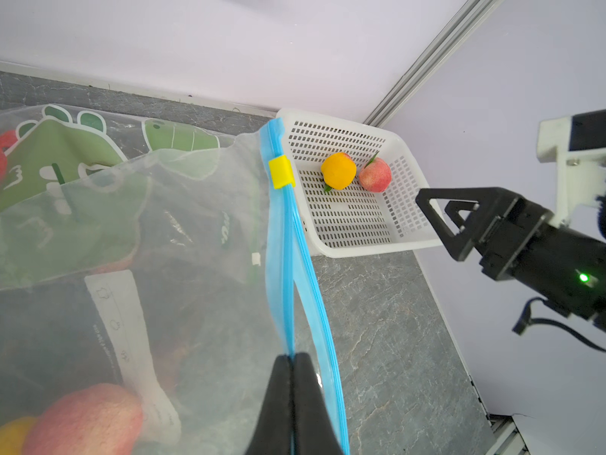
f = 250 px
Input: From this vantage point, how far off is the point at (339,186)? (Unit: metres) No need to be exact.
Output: around 0.54 m
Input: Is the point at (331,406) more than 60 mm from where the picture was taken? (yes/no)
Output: yes
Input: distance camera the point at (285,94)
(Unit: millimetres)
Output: around 587 mm
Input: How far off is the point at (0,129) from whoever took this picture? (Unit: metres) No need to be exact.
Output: around 0.24 m
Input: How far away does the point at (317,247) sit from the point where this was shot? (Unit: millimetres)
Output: around 355 mm
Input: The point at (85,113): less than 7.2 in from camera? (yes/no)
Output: no
